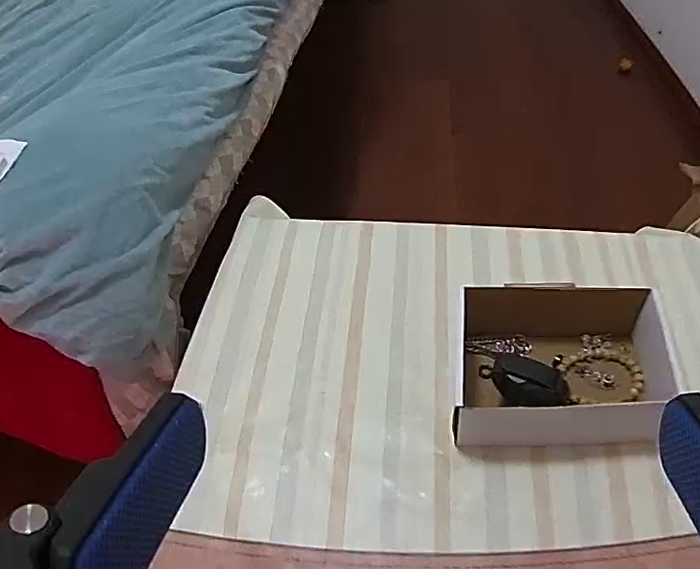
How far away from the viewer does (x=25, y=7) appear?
1153mm

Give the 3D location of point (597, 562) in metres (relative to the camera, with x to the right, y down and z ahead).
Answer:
(0.181, 0.220, 0.379)

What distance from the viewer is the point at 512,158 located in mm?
1426

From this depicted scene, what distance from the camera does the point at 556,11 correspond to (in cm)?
204.3

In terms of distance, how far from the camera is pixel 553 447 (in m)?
0.452

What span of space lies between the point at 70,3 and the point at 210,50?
0.601m

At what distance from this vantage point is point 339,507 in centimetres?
44.0

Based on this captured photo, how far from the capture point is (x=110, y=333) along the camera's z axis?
53.6 centimetres

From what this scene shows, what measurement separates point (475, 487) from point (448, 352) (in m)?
0.136

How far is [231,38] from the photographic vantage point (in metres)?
0.812

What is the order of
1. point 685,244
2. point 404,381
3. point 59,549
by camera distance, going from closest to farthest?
point 59,549
point 404,381
point 685,244

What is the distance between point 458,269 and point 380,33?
1.668 m

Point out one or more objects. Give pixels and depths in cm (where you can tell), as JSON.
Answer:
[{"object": "blue duvet", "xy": [32, 121], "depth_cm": 57.2}, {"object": "table", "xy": [332, 346], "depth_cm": 54.6}, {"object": "wooden bead bracelet", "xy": [614, 375]}, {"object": "silver chain", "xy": [498, 344]}, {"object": "small cardboard box", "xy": [557, 422], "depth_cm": 41.7}]

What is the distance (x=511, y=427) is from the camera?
0.428m

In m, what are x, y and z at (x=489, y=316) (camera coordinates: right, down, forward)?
(0.126, 0.030, 0.512)

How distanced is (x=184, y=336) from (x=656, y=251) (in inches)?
21.43

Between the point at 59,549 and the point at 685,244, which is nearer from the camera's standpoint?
the point at 59,549

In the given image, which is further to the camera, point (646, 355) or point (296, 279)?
point (296, 279)
